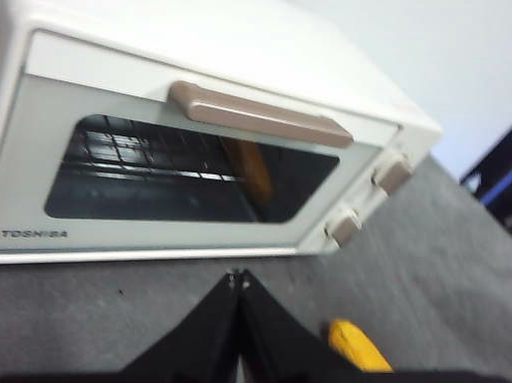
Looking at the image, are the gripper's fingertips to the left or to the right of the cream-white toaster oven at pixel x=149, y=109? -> right
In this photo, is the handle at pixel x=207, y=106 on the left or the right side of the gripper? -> left
